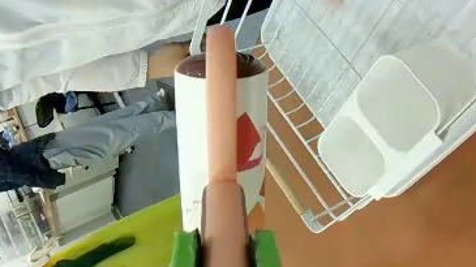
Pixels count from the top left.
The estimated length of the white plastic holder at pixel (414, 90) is 178 mm.
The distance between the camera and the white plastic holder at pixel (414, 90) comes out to 377 mm.
